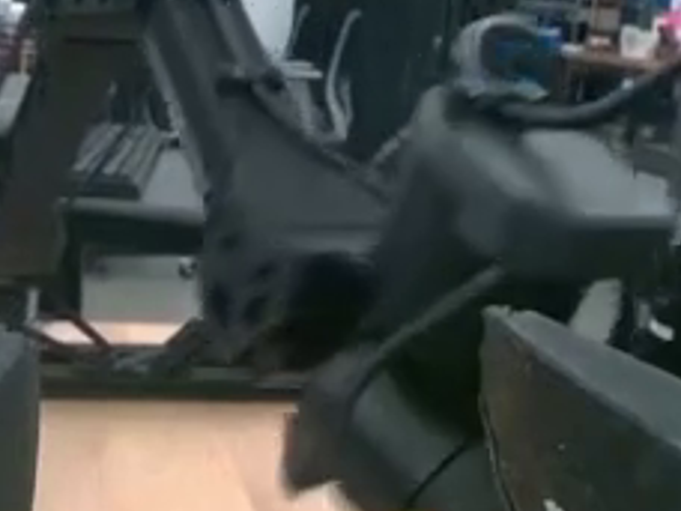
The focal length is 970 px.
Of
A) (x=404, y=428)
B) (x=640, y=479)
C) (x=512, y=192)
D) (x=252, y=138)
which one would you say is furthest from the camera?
(x=252, y=138)

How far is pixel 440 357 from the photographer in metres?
0.29

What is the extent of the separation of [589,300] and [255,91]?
0.17 m

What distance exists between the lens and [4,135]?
2.134ft

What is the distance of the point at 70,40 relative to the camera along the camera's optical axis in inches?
19.62

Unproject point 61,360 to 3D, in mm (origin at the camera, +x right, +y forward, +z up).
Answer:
(-223, 756, -84)

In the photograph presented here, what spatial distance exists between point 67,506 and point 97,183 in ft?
2.02

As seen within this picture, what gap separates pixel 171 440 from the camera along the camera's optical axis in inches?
27.49

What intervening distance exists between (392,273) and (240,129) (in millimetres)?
117

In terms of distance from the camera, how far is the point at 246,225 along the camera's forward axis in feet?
1.15

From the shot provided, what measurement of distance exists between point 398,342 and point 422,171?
5.0cm

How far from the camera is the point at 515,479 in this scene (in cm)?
10.4

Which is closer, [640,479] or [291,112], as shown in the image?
[640,479]

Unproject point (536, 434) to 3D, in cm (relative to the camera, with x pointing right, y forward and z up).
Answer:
(1.8, 9.8, -1.7)

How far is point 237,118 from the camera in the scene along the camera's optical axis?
1.278 feet

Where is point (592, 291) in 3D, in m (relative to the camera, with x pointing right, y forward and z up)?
(0.065, 0.274, -0.009)

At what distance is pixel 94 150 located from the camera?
126.8cm

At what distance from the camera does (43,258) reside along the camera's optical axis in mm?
704

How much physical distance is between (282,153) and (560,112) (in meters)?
0.11

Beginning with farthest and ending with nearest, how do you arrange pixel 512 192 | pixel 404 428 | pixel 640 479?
pixel 404 428, pixel 512 192, pixel 640 479

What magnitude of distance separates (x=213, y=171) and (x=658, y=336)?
2.081 feet

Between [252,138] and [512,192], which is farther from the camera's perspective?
[252,138]
